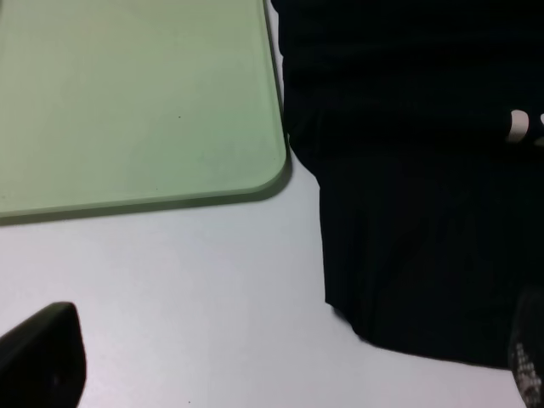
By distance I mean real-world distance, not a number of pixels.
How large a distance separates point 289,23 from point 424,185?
0.697ft

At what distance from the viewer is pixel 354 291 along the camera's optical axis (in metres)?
0.361

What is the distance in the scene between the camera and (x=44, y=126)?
446 mm

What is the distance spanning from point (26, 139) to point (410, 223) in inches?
12.65

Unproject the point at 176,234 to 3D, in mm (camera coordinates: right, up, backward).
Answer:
(-73, -25, -399)

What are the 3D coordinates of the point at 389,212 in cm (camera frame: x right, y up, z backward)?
(9.0, -0.9, -39.3)

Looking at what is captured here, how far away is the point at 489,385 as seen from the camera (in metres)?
0.340

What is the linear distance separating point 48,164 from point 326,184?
22.8cm

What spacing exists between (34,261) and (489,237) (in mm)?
339

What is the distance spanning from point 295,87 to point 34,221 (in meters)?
0.244

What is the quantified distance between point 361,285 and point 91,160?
0.240 metres

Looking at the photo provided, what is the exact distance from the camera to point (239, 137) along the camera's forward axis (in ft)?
1.445

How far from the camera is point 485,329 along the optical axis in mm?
355

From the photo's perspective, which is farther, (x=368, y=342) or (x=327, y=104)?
(x=327, y=104)

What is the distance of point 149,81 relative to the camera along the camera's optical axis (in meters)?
0.474

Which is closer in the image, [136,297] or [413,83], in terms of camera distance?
[136,297]

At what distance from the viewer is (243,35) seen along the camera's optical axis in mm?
504

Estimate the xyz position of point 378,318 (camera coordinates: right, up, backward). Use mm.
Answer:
(74, -81, -358)

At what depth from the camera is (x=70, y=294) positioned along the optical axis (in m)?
0.374

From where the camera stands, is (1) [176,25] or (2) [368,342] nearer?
(2) [368,342]

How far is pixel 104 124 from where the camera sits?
44.8 centimetres
